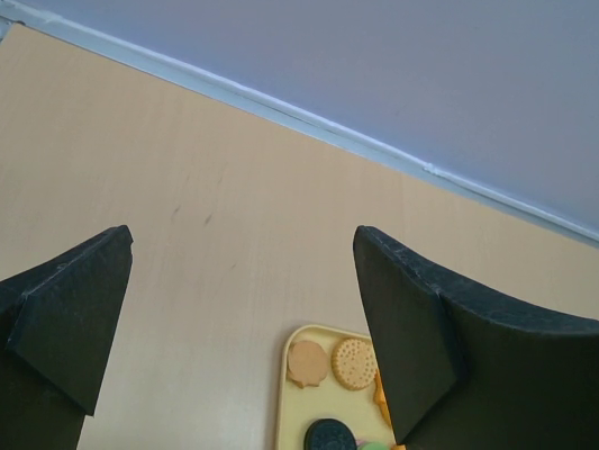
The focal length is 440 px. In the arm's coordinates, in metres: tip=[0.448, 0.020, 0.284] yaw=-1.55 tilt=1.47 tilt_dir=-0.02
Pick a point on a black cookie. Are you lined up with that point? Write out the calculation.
Black cookie: at (327, 433)
Where the gripper would land if it went straight down: (121, 371)
Error right in the picture ≈ 0.183 m
Error up in the picture ≈ -0.043 m
Picture right, in the arm's axes = (cos(yaw), sin(yaw)) = (cos(-1.55), sin(-1.55)) = (0.021, -1.000)
Picture up, in the arm's axes = (-sin(yaw), cos(yaw)) = (1.000, 0.021)
Move = error right × picture right + error up × picture up = 0.183 × (0.021, -1.000) + (-0.043) × (1.000, 0.021) = (-0.039, -0.184) m
Target = tip + move = (0.448, 0.020) + (-0.039, -0.184) = (0.409, -0.164) m
Distance to move = √((-0.039)² + (-0.184)²) = 0.188 m
Lined up (within 0.02 m)? 0.188 ≥ 0.02, so no
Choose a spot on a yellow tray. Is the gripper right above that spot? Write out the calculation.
Yellow tray: at (302, 405)
Where the gripper would land if it went straight down: (121, 371)
Error right in the picture ≈ 0.166 m
Error up in the picture ≈ -0.019 m
Picture right, in the arm's axes = (cos(yaw), sin(yaw)) = (cos(-1.55), sin(-1.55)) = (0.021, -1.000)
Picture up, in the arm's axes = (-sin(yaw), cos(yaw)) = (1.000, 0.021)
Move = error right × picture right + error up × picture up = 0.166 × (0.021, -1.000) + (-0.019) × (1.000, 0.021) = (-0.016, -0.166) m
Target = tip + move = (0.448, 0.020) + (-0.016, -0.166) = (0.432, -0.146) m
Distance to move = √((-0.016)² + (-0.166)²) = 0.167 m
Lined up (within 0.02 m)? 0.167 ≥ 0.02, so no
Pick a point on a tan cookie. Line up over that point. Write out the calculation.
Tan cookie: at (352, 359)
Where the gripper would land if it went straight down: (121, 371)
Error right in the picture ≈ 0.218 m
Error up in the picture ≈ 0.023 m
Picture right, in the arm's axes = (cos(yaw), sin(yaw)) = (cos(-1.55), sin(-1.55)) = (0.021, -1.000)
Picture up, in the arm's axes = (-sin(yaw), cos(yaw)) = (1.000, 0.021)
Move = error right × picture right + error up × picture up = 0.218 × (0.021, -1.000) + 0.023 × (1.000, 0.021) = (0.028, -0.218) m
Target = tip + move = (0.448, 0.020) + (0.028, -0.218) = (0.476, -0.198) m
Distance to move = √(0.028² + (-0.218)²) = 0.220 m
Already lined up (within 0.02 m)? 0.220 ≥ 0.02, so no
